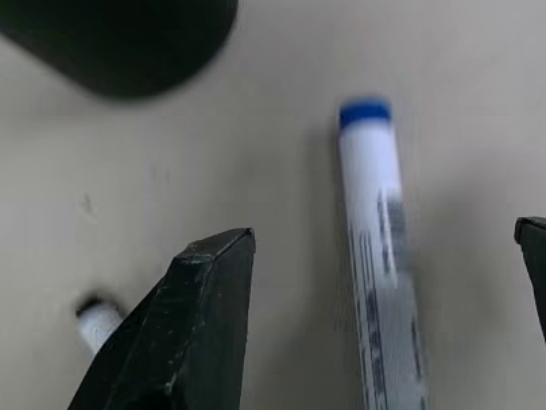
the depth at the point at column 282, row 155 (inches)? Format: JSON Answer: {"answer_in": 5.2}
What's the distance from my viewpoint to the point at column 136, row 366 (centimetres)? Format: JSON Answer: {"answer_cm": 6.6}
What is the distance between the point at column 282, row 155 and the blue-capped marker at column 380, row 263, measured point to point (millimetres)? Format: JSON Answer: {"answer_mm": 38}
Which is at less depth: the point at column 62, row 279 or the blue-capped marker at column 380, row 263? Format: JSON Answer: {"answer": "blue-capped marker at column 380, row 263"}
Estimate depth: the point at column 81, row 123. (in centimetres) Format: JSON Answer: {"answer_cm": 14.9}
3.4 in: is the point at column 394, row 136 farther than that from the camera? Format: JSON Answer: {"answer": true}
